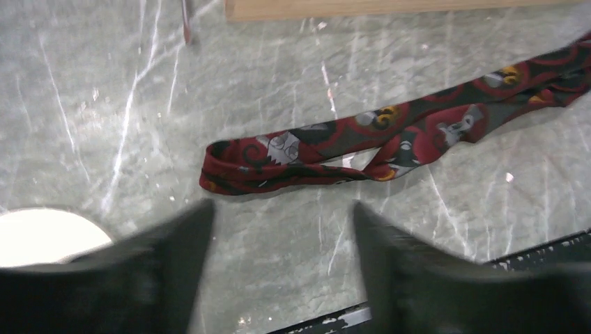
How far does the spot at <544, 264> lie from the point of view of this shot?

I'd say 29.7 cm.

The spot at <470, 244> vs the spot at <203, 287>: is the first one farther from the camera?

Yes

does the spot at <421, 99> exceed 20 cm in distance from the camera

Yes

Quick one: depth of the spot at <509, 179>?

Estimated at 30.6 cm.

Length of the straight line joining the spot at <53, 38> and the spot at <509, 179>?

roughly 43.2 cm

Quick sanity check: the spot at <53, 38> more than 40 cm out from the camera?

No

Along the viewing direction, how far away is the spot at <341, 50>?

Estimated at 28.8 cm.

